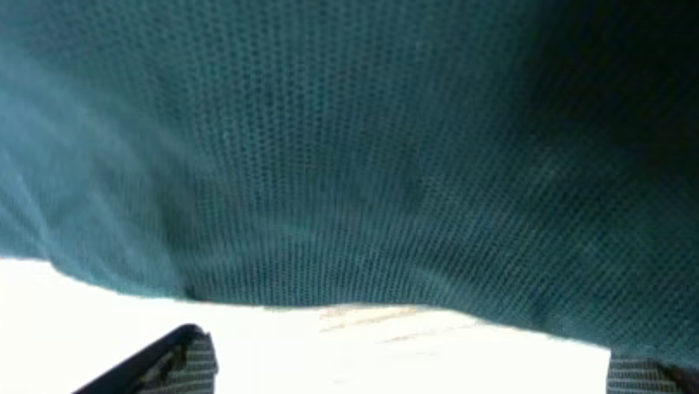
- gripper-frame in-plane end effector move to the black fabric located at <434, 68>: right 3 millimetres, up 49 millimetres
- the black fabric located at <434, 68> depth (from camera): 78 millimetres
